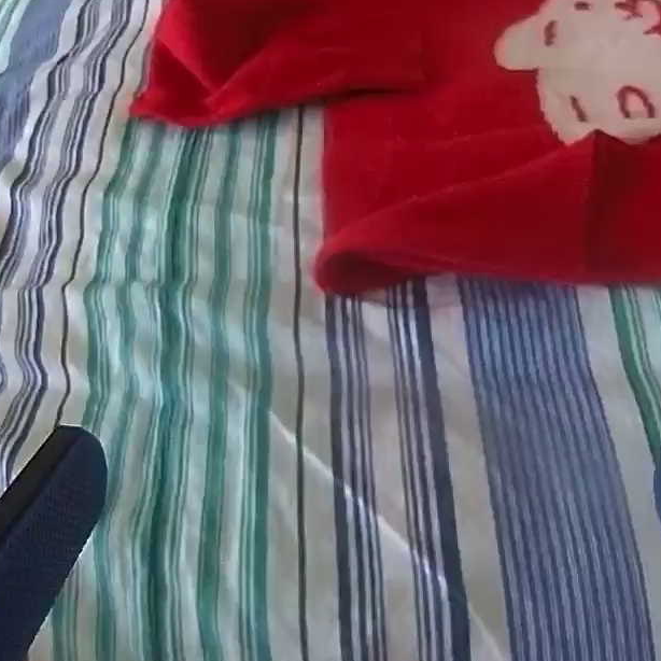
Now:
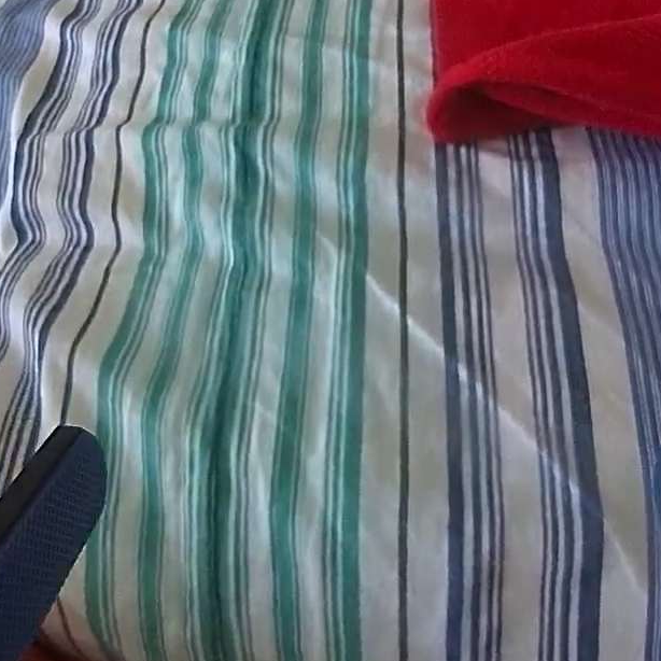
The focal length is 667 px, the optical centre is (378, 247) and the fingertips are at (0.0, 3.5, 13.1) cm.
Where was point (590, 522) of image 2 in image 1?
[457, 608]
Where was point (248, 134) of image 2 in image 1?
[170, 294]
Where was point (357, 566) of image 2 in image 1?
[268, 647]
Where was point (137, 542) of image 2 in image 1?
[94, 633]
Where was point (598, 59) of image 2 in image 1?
[459, 217]
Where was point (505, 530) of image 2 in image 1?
[385, 616]
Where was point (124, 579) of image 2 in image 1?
out of view
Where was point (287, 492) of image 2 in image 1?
[210, 590]
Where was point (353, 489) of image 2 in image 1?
[262, 586]
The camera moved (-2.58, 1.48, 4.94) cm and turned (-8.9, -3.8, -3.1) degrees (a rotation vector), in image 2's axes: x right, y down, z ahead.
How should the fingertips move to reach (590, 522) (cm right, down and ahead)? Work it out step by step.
Match in image 1: (457, 608)
Lens distortion: too large to triangulate
Estimated depth ≈ 18.1 cm
Right of the camera ≈ 6.4 cm
Down from the camera ≈ 8.3 cm
Offset = (right, down, depth) − fingertips = (6.4, 8.3, 18.1) − (0.0, 3.5, 13.1) = (6.4, 4.8, 5.0) cm
Between the fingers? no
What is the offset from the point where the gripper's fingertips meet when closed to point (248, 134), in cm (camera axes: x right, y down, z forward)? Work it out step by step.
Match in image 1: (170, 294)
Lens distortion: too large to triangulate
Estimated depth ≈ 26.3 cm
Right of the camera ≈ -5.3 cm
Down from the camera ≈ -4.6 cm
Offset = (right, down, depth) − fingertips = (-5.3, -4.6, 26.3) − (0.0, 3.5, 13.1) = (-5.3, -8.1, 13.2) cm
Between the fingers? no
